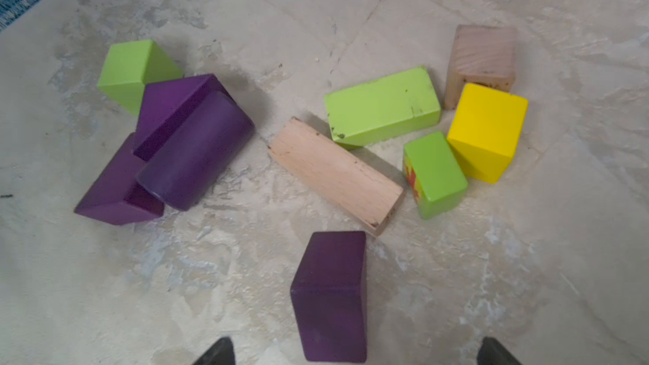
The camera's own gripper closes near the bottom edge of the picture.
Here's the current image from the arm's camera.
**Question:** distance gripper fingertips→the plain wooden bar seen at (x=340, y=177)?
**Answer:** 8.2 cm.

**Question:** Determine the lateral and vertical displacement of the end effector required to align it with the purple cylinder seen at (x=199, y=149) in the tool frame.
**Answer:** 8.4 cm to the left, 3.7 cm up.

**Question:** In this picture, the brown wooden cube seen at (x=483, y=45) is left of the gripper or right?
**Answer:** Right.

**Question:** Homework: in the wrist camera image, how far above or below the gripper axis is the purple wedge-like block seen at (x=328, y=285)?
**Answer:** 0.2 cm up.

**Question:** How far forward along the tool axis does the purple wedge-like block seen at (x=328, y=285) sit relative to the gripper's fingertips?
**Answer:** 3.0 cm.

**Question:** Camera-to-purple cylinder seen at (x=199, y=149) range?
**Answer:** 15.5 cm.

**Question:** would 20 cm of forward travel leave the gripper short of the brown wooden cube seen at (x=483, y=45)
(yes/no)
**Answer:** No.

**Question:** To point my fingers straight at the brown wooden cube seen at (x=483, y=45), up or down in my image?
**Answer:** Up.

